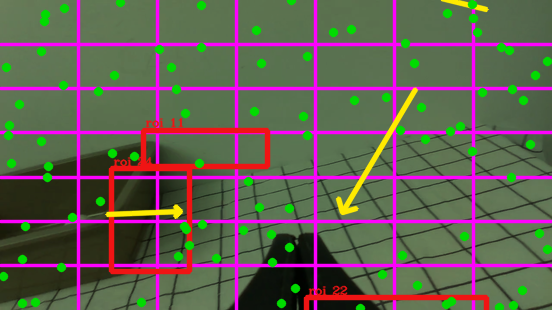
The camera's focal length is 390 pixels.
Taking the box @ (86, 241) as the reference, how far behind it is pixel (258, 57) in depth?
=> about 12.5 cm
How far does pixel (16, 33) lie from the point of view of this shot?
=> about 50.9 cm
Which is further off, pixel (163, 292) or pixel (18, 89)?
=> pixel (18, 89)
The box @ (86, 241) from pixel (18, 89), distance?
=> about 28.0 cm
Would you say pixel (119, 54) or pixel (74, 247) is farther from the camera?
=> pixel (119, 54)
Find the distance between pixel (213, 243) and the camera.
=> about 46.4 cm
